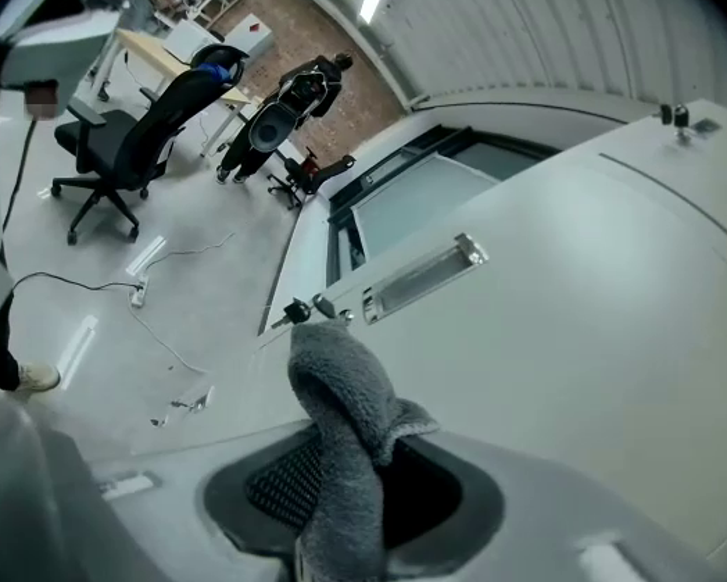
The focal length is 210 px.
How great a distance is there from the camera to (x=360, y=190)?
311.8 cm

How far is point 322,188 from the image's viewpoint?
3.344 meters

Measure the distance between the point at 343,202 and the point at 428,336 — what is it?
345.0 cm

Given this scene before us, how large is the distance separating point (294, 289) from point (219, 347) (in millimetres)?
634

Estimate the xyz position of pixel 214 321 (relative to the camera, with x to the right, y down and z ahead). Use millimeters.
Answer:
(-908, 168, 1100)

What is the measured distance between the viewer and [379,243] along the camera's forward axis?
1.872 m

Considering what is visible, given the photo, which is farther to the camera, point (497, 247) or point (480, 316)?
point (497, 247)

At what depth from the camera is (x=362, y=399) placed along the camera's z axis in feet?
0.252

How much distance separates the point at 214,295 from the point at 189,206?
0.848m

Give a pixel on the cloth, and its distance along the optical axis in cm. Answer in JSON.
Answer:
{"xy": [343, 417], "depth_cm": 7.8}

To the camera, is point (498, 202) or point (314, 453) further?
point (498, 202)

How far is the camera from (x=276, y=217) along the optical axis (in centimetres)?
242.6

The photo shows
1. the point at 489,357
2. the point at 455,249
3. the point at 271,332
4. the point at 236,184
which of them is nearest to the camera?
the point at 489,357

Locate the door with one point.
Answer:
(580, 322)

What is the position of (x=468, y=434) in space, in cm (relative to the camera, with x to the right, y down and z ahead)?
(5.1, 6.8, 8.1)

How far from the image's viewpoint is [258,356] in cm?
26.2

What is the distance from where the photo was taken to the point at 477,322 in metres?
0.116

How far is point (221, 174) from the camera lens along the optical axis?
1.830m

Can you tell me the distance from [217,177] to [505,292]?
2.653m
